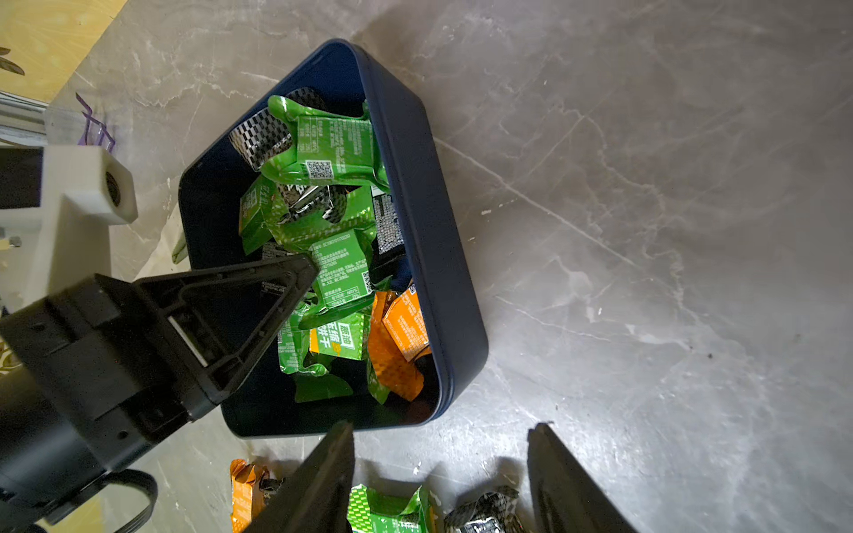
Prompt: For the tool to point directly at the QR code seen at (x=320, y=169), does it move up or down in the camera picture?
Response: Up.

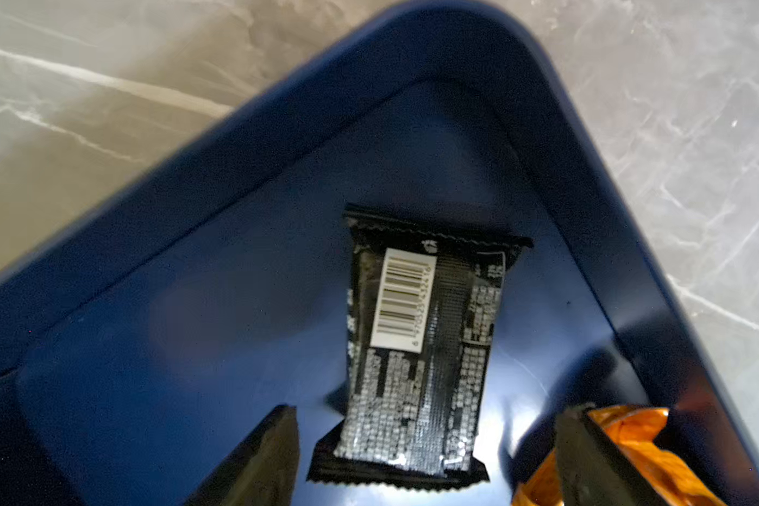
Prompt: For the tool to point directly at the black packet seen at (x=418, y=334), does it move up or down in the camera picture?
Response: Up.

